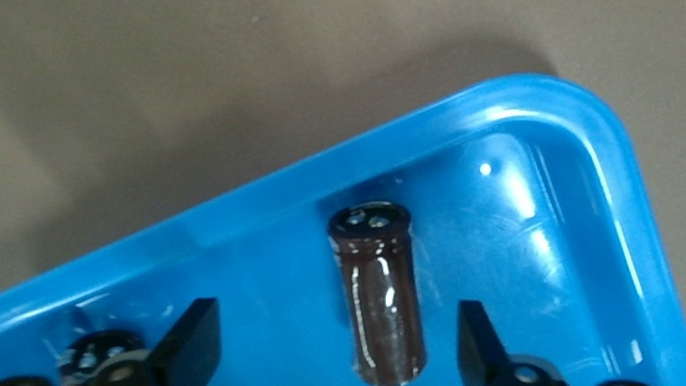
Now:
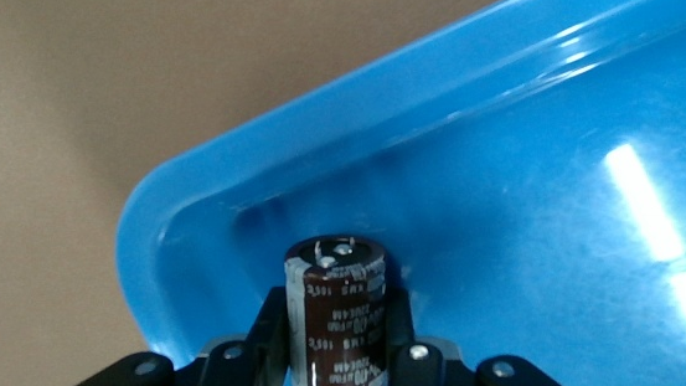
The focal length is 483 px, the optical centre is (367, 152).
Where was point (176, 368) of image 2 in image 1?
on the gripper
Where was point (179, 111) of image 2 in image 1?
out of view
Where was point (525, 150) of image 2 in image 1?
[253, 273]
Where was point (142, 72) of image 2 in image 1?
out of view
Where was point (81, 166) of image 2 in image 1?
out of view
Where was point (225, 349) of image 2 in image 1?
on the gripper
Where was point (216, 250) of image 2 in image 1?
[20, 358]
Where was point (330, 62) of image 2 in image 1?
[102, 212]
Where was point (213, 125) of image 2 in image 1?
[12, 256]
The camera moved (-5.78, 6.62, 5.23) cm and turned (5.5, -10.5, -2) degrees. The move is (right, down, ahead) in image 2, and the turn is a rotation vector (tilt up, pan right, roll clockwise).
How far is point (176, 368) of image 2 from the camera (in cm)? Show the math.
Match in image 1: it moves with the camera, so can't triangulate
Estimated depth ≈ 14.4 cm
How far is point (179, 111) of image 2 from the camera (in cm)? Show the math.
Match in image 1: out of view, so can't triangulate
Estimated depth ≈ 16.0 cm
